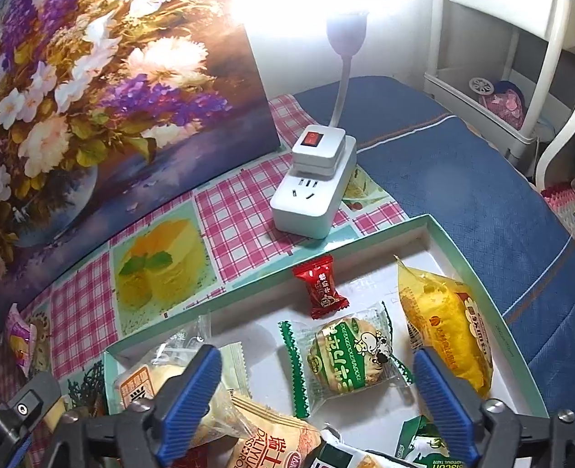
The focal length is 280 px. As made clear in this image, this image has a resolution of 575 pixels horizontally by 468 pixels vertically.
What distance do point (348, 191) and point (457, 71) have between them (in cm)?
42.3

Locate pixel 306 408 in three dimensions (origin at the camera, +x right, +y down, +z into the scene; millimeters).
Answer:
(10, 111, 154)

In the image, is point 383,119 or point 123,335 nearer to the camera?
point 123,335

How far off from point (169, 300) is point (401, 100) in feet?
1.28

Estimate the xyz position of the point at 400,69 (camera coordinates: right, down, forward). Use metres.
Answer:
(0.192, -0.306, 0.412)

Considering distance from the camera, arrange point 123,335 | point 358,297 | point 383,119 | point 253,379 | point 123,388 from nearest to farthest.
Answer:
point 123,388 < point 253,379 < point 358,297 < point 123,335 < point 383,119

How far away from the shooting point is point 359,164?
0.937ft

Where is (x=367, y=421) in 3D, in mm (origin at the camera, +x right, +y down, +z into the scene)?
(51, 122, 148)

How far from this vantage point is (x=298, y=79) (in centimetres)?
38.7

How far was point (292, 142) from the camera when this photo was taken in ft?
1.07

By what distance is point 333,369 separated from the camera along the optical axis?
0.511 ft

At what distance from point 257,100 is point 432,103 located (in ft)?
0.83

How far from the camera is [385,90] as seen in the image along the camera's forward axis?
0.38 m

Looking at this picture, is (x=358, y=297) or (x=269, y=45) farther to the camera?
(x=269, y=45)

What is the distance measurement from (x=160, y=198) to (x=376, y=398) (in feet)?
0.96

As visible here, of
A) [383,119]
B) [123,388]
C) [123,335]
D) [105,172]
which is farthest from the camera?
[383,119]

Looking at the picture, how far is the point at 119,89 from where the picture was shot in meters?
0.21

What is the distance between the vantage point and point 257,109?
0.28 m

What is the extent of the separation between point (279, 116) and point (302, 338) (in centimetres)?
28.8

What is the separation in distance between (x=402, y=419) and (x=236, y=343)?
13.0 centimetres

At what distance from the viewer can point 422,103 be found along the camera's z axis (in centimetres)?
34.3

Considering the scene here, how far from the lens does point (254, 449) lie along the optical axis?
11.6 centimetres

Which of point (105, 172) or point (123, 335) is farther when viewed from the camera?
point (105, 172)
